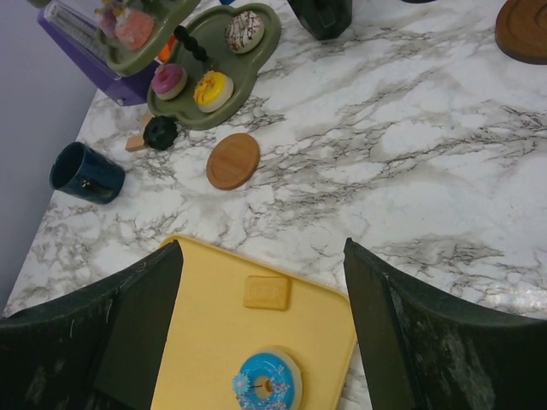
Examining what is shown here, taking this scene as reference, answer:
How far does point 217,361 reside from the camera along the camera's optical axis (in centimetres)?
38.7

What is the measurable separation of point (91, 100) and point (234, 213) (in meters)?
0.611

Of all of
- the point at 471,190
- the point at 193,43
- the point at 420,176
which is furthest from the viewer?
the point at 193,43

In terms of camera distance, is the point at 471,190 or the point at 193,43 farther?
the point at 193,43

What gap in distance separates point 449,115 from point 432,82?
0.051m

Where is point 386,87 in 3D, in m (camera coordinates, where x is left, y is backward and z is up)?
(-0.138, -0.415, 0.148)

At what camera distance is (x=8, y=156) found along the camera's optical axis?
68.4cm

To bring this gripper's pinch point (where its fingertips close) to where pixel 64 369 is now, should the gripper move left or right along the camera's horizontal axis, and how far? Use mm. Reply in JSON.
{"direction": "left", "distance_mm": 37}

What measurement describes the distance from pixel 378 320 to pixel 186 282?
0.388m

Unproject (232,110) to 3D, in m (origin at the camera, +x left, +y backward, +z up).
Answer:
(0.067, -0.526, 0.151)

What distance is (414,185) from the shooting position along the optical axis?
35.4 cm

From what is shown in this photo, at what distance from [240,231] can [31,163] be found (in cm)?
57.1

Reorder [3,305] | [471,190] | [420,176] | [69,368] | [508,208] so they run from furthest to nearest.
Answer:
[3,305] > [420,176] > [471,190] > [508,208] > [69,368]

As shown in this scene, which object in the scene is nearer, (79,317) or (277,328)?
(79,317)

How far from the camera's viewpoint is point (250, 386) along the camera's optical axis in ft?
1.070

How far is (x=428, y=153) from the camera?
36.0 centimetres

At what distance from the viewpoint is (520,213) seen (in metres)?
0.300

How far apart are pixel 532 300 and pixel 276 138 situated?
1.104 feet

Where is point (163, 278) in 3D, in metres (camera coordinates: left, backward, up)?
(0.042, -0.125, -0.027)

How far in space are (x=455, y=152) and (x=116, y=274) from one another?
34.7 cm

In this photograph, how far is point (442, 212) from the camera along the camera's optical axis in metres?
0.332

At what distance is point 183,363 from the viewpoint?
1.342 feet

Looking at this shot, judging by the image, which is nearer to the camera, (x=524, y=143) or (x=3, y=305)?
(x=524, y=143)

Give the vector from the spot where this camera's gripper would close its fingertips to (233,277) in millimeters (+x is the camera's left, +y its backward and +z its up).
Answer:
(46, -269, -68)

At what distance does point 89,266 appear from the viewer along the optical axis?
570mm

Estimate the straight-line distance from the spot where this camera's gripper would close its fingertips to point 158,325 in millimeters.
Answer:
52

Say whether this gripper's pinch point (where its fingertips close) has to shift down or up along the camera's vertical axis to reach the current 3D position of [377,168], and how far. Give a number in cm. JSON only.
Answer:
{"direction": "up", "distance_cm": 6.3}
